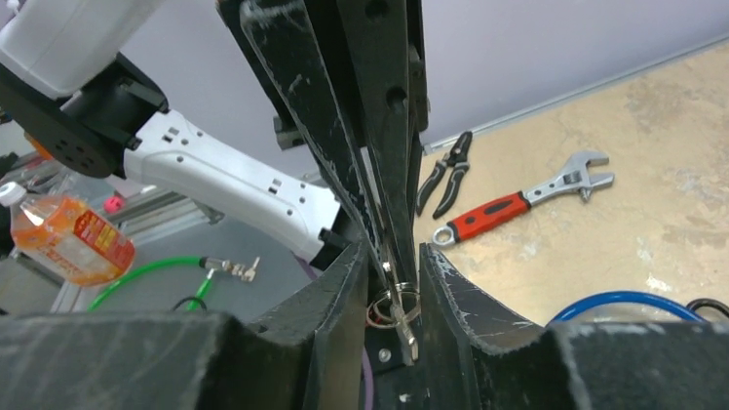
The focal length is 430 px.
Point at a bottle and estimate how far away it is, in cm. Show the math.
Location: (64, 236)
Endpoints: (41, 262), (80, 200)
Apparent span = sqrt((80 - 41)**2 + (262 - 200)**2) = 73 px
True span ~ 10.6 cm
Depth = focal length * true span / apparent span = 430 * 10.6 / 73 = 62.4 cm
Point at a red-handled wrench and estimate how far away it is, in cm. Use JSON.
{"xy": [572, 180], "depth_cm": 54.7}
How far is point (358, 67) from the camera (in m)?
0.15
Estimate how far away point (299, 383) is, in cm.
4.9
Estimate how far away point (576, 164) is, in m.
0.56
